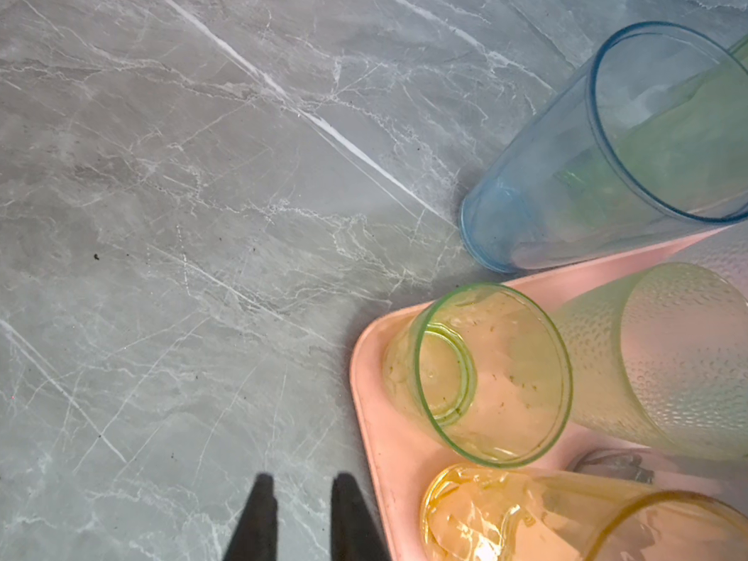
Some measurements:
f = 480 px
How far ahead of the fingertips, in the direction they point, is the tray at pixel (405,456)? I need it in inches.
4.9
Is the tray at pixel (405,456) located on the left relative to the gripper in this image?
No.
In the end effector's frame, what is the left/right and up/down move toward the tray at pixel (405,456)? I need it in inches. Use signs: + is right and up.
[2.1, -5.5]
